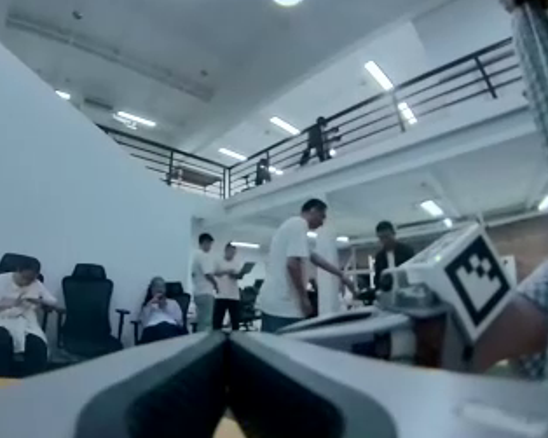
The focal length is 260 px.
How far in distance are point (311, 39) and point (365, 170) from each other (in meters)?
2.572

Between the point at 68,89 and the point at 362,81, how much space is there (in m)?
6.685

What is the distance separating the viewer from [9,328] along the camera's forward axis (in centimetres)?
114.6

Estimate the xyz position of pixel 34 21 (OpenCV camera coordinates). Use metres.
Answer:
(-4.213, -3.710, 2.762)

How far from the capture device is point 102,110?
16.727 ft

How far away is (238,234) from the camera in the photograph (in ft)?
18.693

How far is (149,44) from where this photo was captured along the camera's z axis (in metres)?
4.025

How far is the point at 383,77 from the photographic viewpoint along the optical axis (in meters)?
5.096

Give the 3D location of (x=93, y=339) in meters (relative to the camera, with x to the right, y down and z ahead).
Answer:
(-1.420, 1.026, 1.711)

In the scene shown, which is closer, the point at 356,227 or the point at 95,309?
the point at 95,309

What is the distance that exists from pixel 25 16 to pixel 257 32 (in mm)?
4431

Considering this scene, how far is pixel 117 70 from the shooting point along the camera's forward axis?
4356 millimetres

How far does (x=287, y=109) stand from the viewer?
236.33 inches

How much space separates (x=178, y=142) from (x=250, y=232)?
3.353 metres

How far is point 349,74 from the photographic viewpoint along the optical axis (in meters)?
5.019

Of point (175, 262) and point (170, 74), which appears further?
point (170, 74)

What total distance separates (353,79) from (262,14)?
234.7cm

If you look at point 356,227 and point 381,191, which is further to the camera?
point 356,227

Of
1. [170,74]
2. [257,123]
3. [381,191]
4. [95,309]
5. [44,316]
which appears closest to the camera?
[44,316]

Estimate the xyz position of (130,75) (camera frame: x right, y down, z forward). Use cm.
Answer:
(-297.2, -311.3, 456.7)

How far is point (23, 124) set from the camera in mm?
1670

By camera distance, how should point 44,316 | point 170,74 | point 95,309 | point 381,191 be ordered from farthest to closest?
point 170,74
point 381,191
point 95,309
point 44,316

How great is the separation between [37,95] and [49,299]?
6.709 ft
